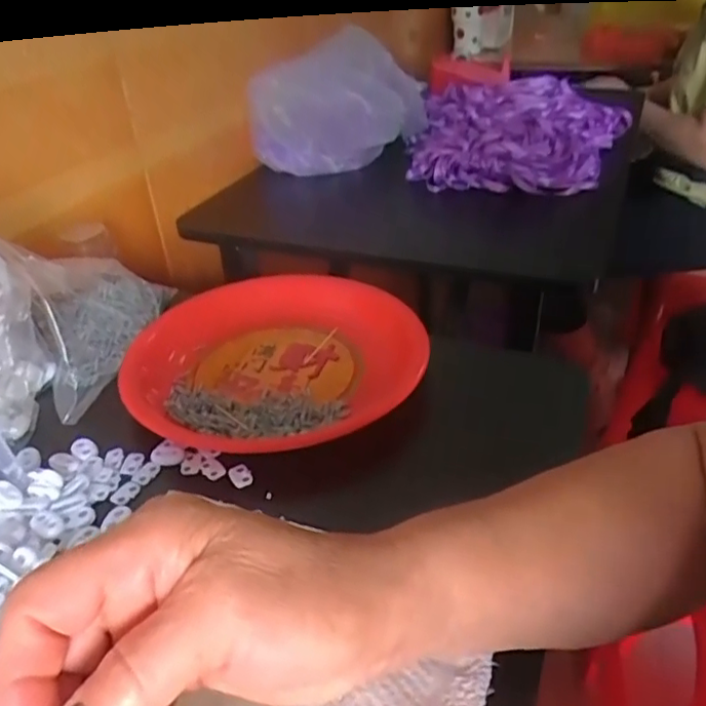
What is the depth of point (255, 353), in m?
0.476
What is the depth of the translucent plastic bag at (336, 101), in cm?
81.7
